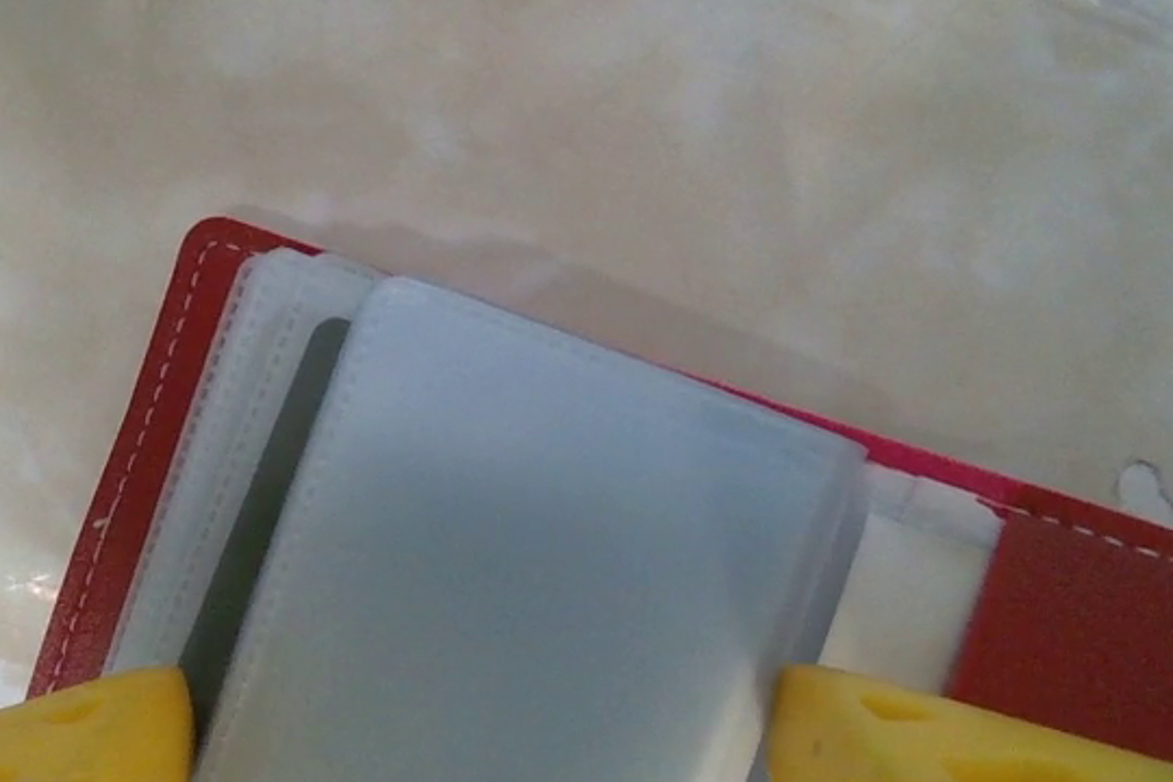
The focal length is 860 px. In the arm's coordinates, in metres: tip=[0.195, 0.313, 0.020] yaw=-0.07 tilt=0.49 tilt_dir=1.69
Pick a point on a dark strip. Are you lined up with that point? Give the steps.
Dark strip: at (272, 487)
Where the gripper would land: (484, 710)
Offset right in the picture ≈ -0.024 m
Offset up in the picture ≈ 0.023 m
Picture right, in the arm's axes = (cos(yaw), sin(yaw)) = (cos(-0.07), sin(-0.07)) = (0.998, -0.070)
Picture up, in the arm's axes = (-sin(yaw), cos(yaw)) = (0.070, 0.998)
Move = offset right × picture right + offset up × picture up = -0.024 × (0.998, -0.070) + 0.023 × (0.070, 0.998) = (-0.022, 0.025) m
Goal = tip + move = (0.195, 0.313) + (-0.022, 0.025) = (0.173, 0.338) m
Length of the move = √((-0.022)² + 0.025²) = 0.033 m
Lined up (within 0.02 m)? 0.033 ≥ 0.02, so no
